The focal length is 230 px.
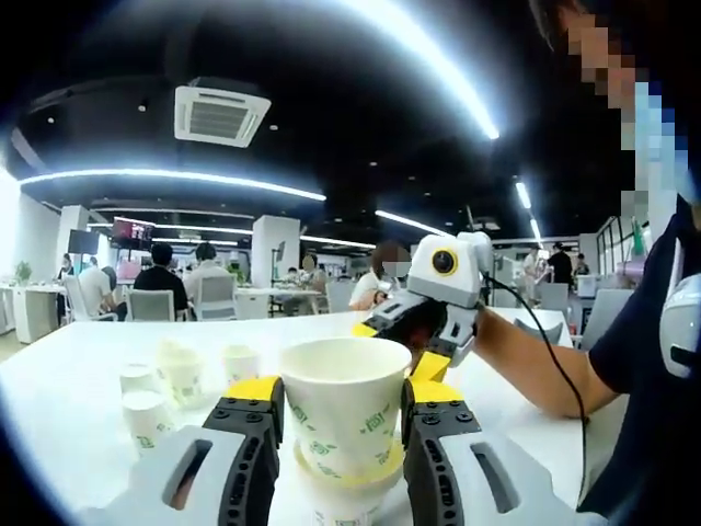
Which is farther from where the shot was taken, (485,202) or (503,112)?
(485,202)

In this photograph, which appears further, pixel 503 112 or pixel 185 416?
pixel 503 112

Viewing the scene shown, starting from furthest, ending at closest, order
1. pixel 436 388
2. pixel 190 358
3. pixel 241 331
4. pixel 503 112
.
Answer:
1. pixel 503 112
2. pixel 241 331
3. pixel 190 358
4. pixel 436 388

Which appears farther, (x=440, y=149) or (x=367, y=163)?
(x=367, y=163)

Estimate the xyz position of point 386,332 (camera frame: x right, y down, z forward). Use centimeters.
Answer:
(3.3, 4.8, 19.0)

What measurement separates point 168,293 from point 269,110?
6.550ft

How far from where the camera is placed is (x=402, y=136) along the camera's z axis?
2372 mm

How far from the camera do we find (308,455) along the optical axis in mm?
102

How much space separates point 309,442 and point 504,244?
632.5 cm

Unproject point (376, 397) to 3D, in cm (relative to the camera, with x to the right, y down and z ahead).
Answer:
(1.4, 5.5, 9.5)

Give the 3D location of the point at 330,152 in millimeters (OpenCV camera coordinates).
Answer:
(-218, -1652, 2819)

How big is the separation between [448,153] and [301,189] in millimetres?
2568

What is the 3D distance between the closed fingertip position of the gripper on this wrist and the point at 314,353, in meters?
0.022

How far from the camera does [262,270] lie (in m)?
4.944

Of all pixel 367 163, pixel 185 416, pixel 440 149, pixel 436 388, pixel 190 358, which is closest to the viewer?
pixel 436 388

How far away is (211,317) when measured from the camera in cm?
207.3

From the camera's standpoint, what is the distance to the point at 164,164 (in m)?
2.481

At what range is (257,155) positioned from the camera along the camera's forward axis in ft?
9.043

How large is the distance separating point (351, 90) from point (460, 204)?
3.483 m

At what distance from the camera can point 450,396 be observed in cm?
8.0

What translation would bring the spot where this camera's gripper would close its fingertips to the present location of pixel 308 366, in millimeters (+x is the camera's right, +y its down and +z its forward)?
(-20, 3, 5)

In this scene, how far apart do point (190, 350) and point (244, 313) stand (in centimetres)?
244.0

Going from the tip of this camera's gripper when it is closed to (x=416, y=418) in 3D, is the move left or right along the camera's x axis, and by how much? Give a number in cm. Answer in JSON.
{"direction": "right", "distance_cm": 2.8}

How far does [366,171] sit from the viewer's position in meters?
3.317

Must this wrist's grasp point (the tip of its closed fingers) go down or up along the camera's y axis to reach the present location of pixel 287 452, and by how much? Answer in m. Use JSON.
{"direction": "down", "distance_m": 0.158}

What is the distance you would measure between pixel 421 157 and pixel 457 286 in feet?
10.499

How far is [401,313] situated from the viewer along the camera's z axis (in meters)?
0.206
